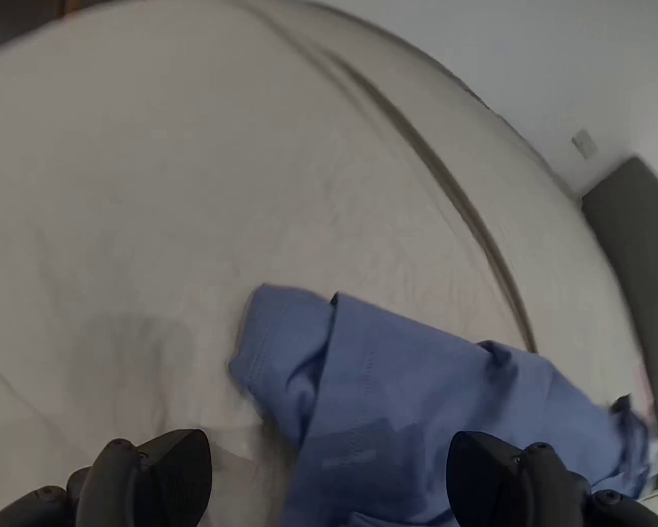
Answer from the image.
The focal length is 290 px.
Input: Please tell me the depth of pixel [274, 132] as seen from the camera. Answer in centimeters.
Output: 20.2 cm
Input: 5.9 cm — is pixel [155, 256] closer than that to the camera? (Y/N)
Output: N
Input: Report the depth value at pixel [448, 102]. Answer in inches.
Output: 21.4 in
